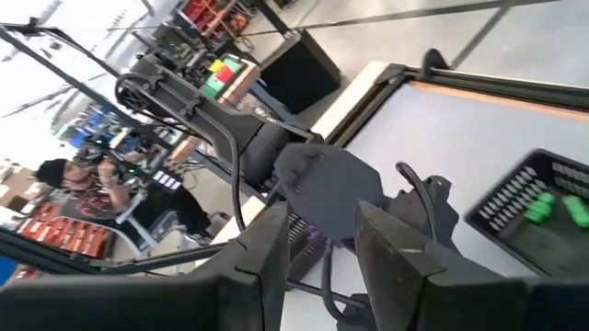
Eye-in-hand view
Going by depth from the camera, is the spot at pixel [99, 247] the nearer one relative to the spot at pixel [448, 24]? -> nope
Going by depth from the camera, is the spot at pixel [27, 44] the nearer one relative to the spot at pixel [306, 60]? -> yep
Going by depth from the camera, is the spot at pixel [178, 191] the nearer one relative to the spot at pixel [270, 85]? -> yep
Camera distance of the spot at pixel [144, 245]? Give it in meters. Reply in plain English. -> 2.03 m or so.
